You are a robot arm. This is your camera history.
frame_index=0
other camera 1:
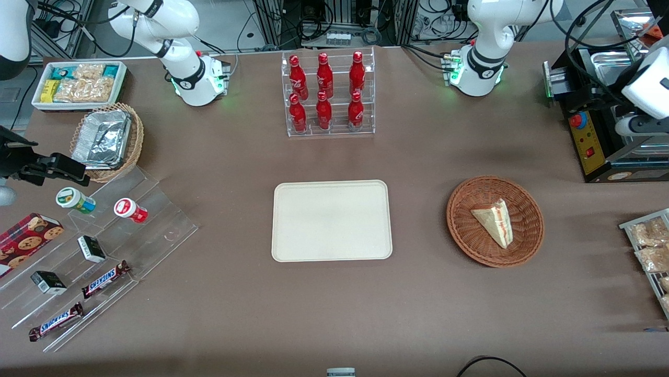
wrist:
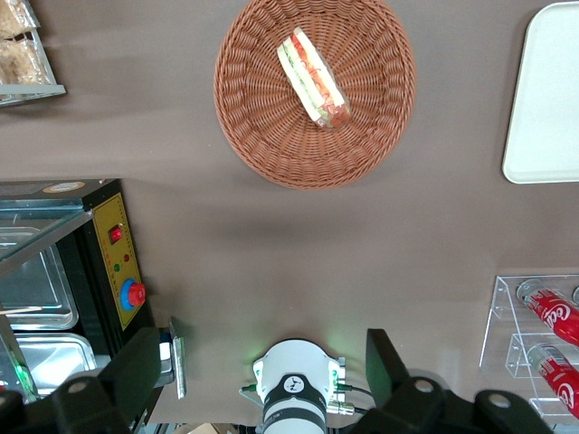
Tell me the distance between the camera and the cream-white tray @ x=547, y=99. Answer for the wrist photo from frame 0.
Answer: 550 millimeters
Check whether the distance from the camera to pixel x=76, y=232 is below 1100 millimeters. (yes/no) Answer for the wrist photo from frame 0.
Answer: yes
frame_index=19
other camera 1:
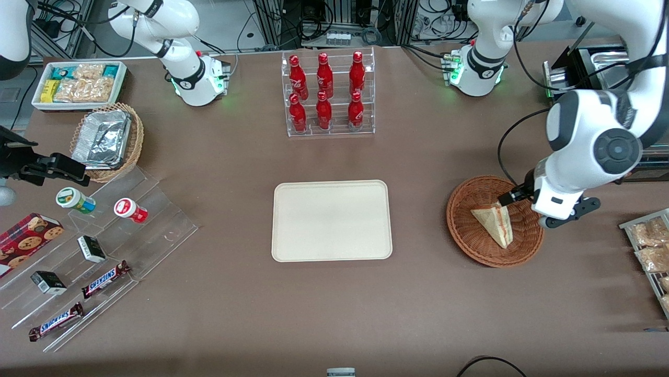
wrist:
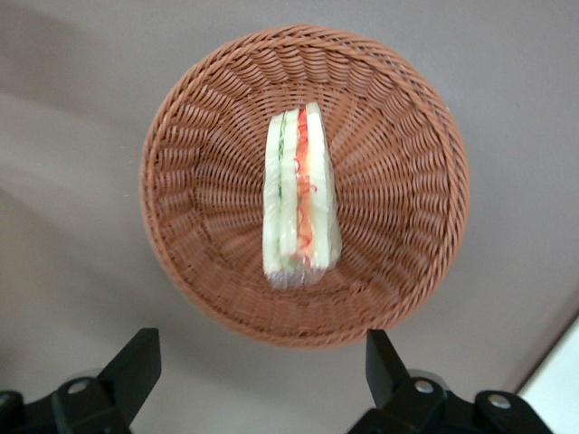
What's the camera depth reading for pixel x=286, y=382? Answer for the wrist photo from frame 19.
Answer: 433 millimeters
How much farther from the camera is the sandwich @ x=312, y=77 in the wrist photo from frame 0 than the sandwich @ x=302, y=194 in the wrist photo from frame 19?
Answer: 199 millimeters
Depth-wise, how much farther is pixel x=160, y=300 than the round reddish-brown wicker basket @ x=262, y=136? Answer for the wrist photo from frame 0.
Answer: 149 millimeters
